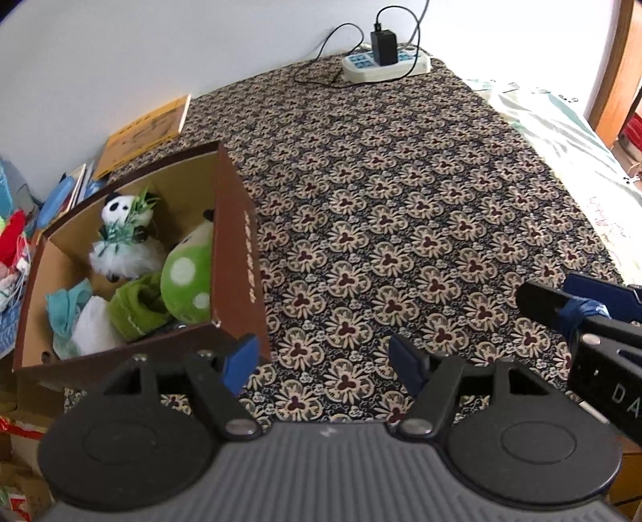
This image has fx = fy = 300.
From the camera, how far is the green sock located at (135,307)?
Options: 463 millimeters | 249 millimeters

249 millimeters

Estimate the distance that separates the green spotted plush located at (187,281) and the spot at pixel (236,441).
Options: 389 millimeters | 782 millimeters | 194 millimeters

194 millimeters

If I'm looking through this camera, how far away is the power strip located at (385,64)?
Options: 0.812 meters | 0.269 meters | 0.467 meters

0.467 meters

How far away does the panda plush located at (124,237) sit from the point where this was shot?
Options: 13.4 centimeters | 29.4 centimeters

29.4 centimeters

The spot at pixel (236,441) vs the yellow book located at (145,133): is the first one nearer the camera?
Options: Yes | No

Yes

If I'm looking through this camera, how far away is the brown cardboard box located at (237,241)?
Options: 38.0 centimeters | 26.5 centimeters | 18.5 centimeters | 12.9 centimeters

26.5 centimeters

